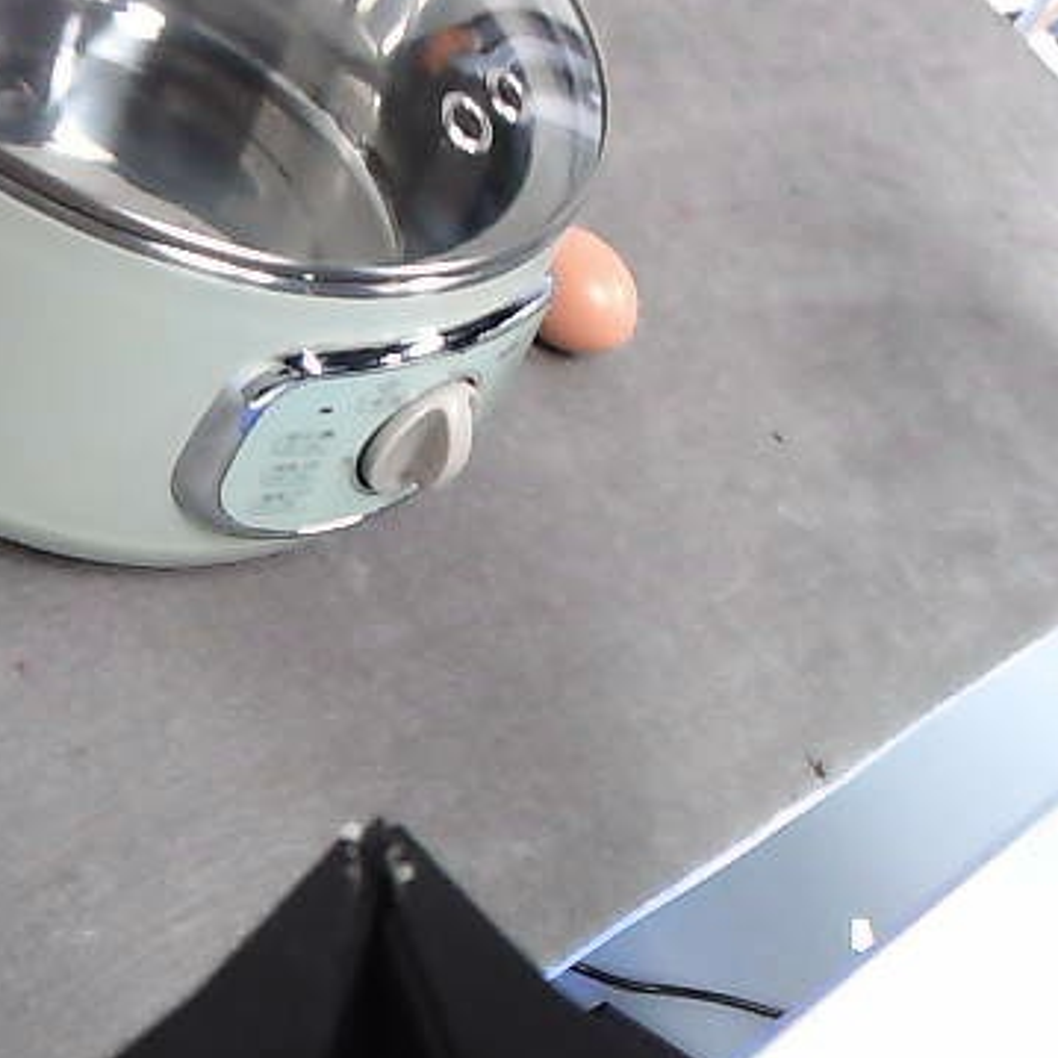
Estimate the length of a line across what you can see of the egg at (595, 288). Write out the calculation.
True span ≈ 4.5 cm
Edges: (583, 352), (604, 242)
Apparent span = √((604 - 583)² + (352 - 242)²) = 112 px
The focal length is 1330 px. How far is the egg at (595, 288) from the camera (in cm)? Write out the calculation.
Distance = focal length × true span / apparent span = 1330 × 4.5 / 112 = 53.4 cm
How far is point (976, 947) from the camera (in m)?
0.46
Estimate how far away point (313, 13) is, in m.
0.44
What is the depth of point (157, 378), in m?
0.31
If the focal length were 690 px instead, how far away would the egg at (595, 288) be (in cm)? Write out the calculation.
Distance = focal length × true span / apparent span = 690 × 4.5 / 112 = 27.7 cm
